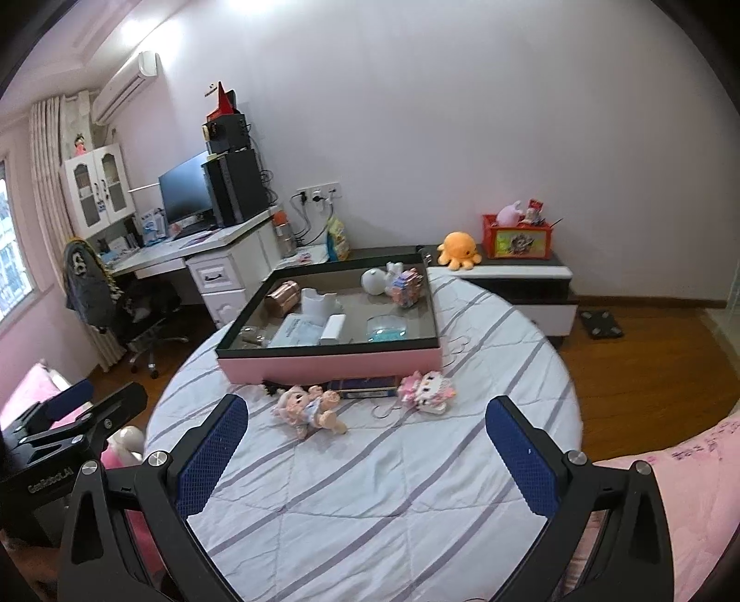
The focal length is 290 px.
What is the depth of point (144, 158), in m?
1.446
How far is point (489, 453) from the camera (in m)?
0.219
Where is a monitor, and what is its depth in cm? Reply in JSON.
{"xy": [183, 186], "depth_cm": 136.8}
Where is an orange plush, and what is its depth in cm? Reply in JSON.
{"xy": [458, 247], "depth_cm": 115.3}
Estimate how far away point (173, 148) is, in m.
1.385
